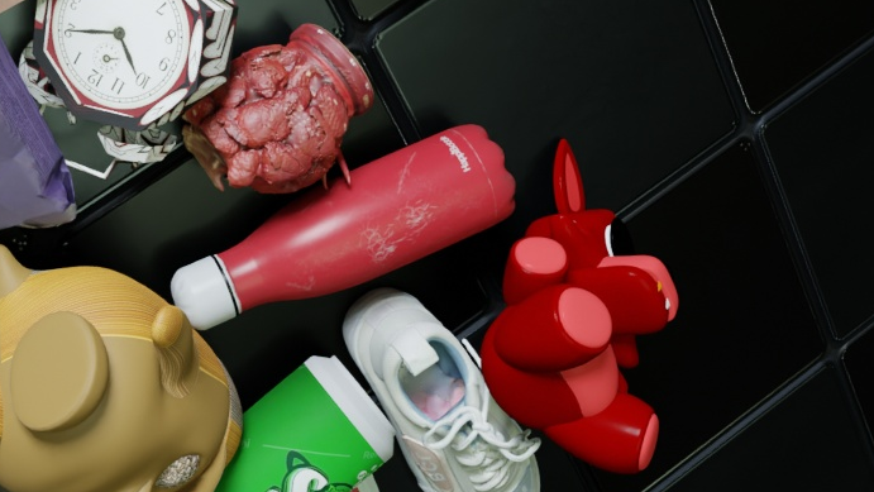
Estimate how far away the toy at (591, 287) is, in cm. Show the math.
Opposite edges: (570, 145), (496, 401)
Real size across the line of sight ≈ 18.7 cm
Size in the image = √((570 − 496)² + (401 − 145)²) = 266 px
Focal length ≈ 1160 px
Distance = focal length × real size ÷ size in the image = 1160 × 18.7 ÷ 266 = 81.5 cm
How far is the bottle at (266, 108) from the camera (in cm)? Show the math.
Opposite edges: (186, 109), (369, 108)
Real size across the line of sight ≈ 11.7 cm
Size in the image = √((369 − 186)² + (109 − 108)²) = 183 px
Distance = focal length × real size ÷ size in the image = 1160 × 11.7 ÷ 183 = 74.2 cm
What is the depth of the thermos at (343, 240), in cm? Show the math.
Opposite edges: (176, 305), (505, 162)
Real size across the line of sight ≈ 24.1 cm
Size in the image = √((505 − 176)² + (305 − 162)²) = 359 px
Distance = focal length × real size ÷ size in the image = 1160 × 24.1 ÷ 359 = 77.9 cm
